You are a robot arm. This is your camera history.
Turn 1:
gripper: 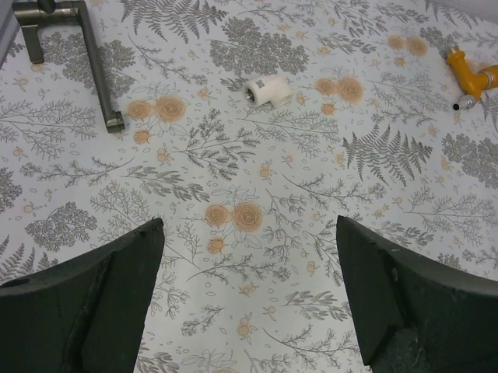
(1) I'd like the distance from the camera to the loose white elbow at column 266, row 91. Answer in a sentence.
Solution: The depth is 0.414 m.
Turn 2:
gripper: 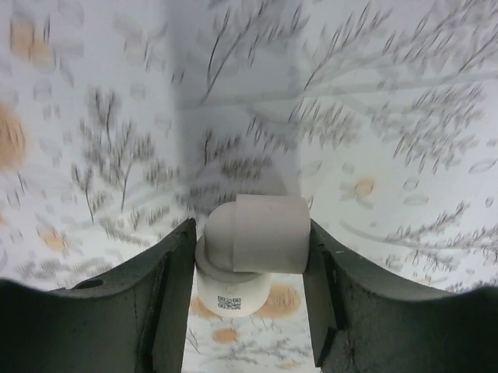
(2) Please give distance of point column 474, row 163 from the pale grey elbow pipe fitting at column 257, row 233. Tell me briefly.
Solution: Roughly 0.106 m.
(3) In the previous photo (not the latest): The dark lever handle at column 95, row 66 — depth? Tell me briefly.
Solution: Estimated at 0.388 m.
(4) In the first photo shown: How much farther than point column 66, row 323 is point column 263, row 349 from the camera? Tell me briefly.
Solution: By about 0.293 m.
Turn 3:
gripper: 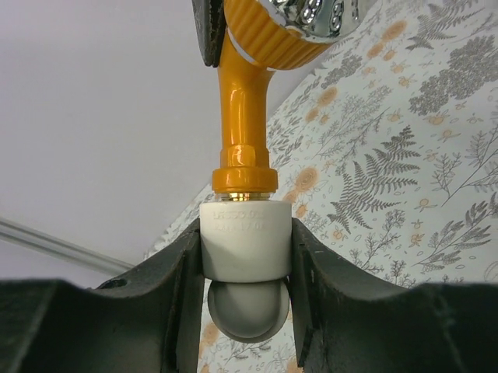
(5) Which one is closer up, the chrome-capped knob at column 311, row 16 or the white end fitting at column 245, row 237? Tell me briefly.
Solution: The chrome-capped knob, by the look of it.
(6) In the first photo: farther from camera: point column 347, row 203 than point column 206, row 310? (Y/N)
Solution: Y.
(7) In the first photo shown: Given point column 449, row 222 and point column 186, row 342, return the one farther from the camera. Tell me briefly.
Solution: point column 449, row 222
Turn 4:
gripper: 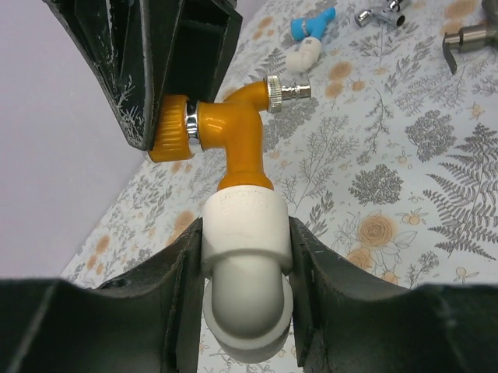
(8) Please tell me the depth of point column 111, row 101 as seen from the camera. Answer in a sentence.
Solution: The camera is 0.151 m from point column 111, row 101.
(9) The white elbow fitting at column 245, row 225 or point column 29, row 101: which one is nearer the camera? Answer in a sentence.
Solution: The white elbow fitting at column 245, row 225 is closer.
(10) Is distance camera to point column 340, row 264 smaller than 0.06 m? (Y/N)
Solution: N.
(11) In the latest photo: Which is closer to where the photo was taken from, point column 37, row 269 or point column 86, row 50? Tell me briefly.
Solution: Should be point column 86, row 50.
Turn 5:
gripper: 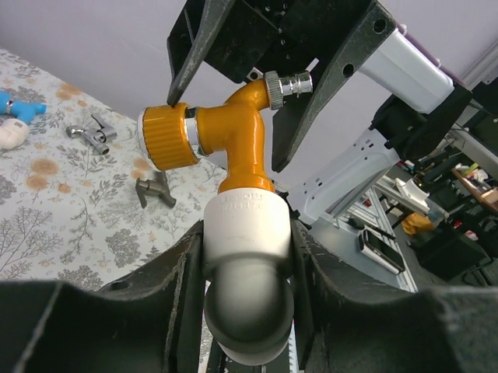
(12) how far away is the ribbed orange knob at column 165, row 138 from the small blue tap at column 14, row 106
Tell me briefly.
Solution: 0.546 m or so.
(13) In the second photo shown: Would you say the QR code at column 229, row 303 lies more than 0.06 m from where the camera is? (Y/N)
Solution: Y.
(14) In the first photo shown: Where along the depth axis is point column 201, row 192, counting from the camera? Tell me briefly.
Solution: Depth: 0.397 m.
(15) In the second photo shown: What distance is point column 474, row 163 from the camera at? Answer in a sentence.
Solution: I'd say 0.139 m.
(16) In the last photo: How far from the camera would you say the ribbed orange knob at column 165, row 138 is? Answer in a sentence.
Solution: That's 0.163 m.
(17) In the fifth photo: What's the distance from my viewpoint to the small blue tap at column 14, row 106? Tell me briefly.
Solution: Depth: 0.538 m.
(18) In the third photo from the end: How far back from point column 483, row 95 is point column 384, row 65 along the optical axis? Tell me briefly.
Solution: Close to 0.144 m.
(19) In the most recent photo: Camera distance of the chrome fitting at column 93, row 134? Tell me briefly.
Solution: Approximately 0.608 m.
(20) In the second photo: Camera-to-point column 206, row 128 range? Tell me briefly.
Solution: Estimated at 0.132 m.
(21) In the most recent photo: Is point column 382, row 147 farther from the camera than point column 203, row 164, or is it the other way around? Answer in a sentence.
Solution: Point column 203, row 164 is the farther one.
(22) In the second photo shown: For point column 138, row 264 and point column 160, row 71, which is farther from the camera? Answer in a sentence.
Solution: Point column 160, row 71 sits farther back.
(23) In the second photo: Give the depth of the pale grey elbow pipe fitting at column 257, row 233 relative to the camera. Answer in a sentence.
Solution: It's roughly 0.121 m from the lens.
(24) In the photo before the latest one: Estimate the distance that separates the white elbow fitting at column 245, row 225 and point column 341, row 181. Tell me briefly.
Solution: Around 0.311 m.
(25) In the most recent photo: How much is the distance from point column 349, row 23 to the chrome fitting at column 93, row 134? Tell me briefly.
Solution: Roughly 0.559 m in a straight line.
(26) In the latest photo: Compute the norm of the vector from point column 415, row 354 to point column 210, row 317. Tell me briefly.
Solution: ~0.087 m
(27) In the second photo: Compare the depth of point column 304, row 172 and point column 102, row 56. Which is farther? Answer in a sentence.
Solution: I'd go with point column 304, row 172.
